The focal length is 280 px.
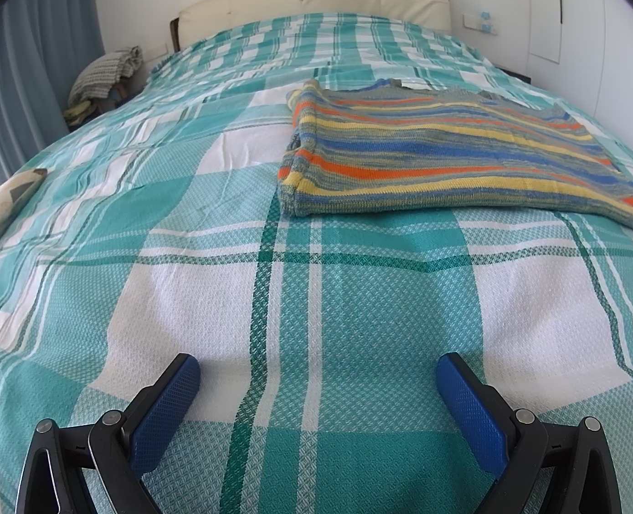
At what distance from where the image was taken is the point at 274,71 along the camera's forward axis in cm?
59.4

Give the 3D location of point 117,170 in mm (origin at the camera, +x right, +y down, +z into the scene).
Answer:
(-207, -94, 231)

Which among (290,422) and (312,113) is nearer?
(290,422)

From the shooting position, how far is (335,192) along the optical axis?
141 millimetres

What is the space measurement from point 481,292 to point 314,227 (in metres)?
0.081

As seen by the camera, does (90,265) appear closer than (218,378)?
No

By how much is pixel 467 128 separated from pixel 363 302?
0.562ft

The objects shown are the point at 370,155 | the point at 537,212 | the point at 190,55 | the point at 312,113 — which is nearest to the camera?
the point at 537,212

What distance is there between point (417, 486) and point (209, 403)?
0.076m

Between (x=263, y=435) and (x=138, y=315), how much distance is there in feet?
0.244

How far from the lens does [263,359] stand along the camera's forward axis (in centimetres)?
9.5

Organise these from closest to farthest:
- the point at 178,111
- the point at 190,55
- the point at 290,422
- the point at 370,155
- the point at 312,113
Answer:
the point at 290,422 < the point at 370,155 < the point at 312,113 < the point at 178,111 < the point at 190,55

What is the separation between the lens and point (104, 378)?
0.274ft

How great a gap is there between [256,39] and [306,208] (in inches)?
56.10

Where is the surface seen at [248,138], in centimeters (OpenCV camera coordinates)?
(-5.9, -10.4, 22.6)

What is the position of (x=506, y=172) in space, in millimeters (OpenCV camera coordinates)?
(116, -54, 138)

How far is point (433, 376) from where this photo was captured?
0.089 meters

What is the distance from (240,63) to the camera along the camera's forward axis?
0.990m

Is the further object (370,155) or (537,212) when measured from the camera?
(370,155)

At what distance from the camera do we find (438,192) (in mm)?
134

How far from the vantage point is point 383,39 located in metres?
0.940

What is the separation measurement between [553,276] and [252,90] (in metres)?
0.433

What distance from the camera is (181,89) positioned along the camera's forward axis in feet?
2.242
